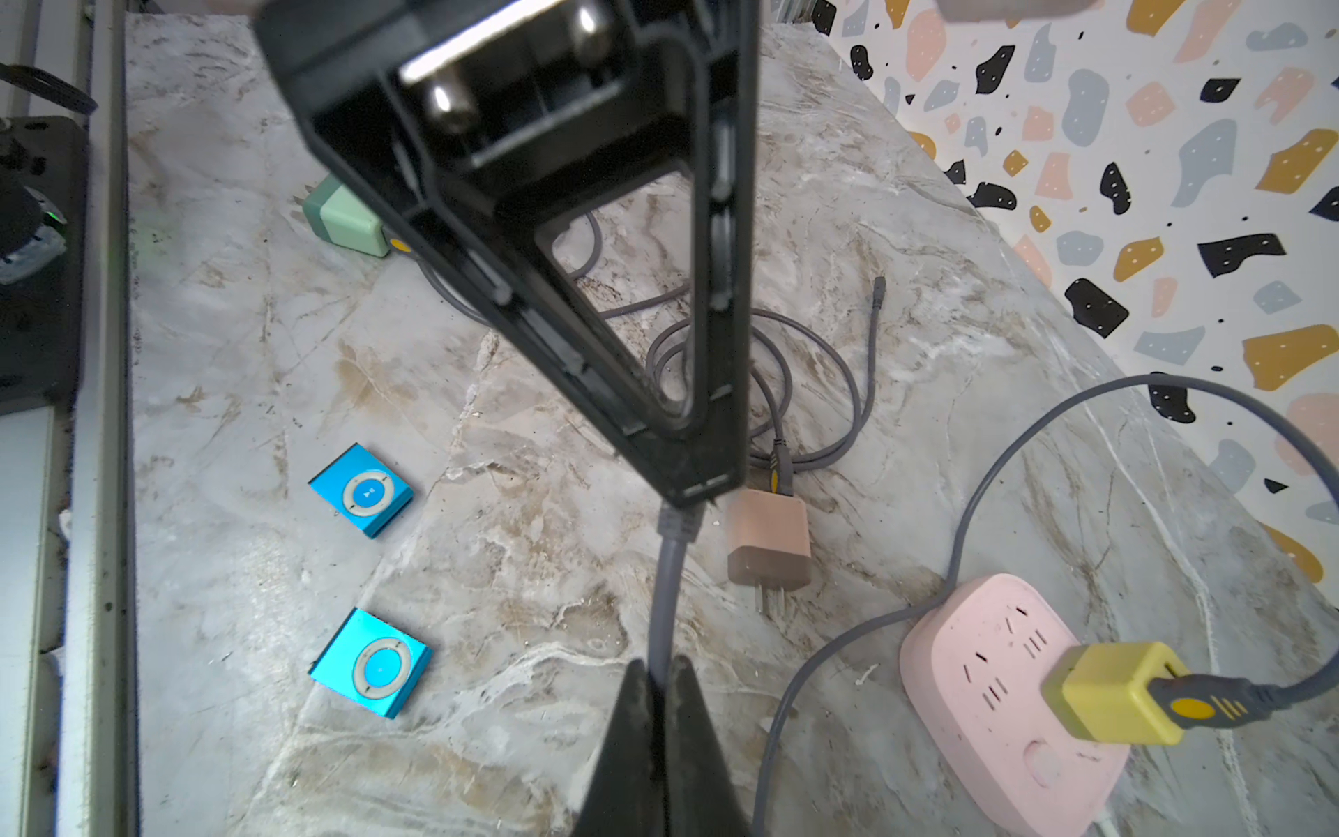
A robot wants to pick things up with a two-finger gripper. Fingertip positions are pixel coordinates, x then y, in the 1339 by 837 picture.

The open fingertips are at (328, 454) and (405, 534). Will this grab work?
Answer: Yes

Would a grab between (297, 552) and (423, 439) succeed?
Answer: Yes

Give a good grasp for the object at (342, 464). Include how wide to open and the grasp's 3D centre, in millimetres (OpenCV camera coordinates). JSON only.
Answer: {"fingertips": [[321, 532], [405, 456]], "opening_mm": 50, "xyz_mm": [-151, 37, 242]}

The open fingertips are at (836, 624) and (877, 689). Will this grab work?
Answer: No

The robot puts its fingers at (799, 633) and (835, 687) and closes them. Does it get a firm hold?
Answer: Yes

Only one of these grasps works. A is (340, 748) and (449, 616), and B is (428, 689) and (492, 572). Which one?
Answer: A

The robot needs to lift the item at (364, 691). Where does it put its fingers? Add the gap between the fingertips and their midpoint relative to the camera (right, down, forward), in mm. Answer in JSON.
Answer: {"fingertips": [[332, 727], [414, 605]], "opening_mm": 50, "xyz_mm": [-127, 103, 210]}

